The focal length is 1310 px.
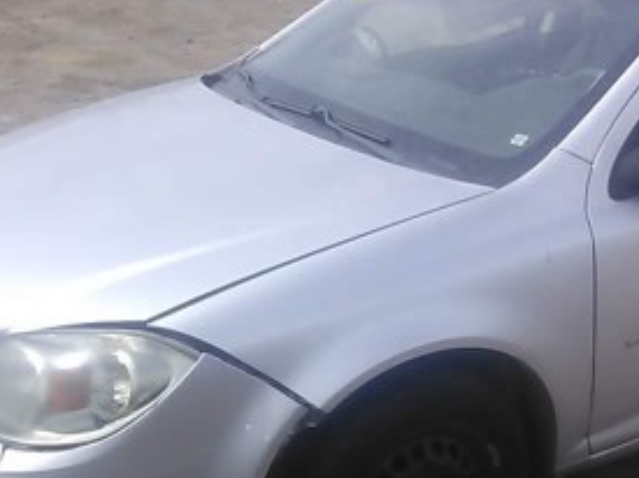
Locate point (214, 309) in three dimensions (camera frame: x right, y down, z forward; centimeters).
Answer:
(-22, 15, 278)

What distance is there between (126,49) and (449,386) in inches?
320

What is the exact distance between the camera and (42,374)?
2785 millimetres

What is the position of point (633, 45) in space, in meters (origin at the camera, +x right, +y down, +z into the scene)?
(0.83, -0.52, 3.42)

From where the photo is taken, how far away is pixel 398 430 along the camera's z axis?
115 inches

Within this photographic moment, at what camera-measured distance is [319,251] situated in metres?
2.92

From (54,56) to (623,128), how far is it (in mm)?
7738

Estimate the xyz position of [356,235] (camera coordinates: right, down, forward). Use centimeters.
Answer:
(9, -1, 297)

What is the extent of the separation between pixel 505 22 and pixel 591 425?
1212 millimetres

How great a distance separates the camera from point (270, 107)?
386 cm

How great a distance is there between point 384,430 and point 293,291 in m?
0.37

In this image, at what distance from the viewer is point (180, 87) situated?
4.36 metres

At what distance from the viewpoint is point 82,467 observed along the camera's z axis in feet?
8.93

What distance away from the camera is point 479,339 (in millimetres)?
2958

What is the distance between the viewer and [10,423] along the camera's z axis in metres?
2.80

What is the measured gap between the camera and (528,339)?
10.0 feet

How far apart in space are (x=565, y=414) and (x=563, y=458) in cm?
14
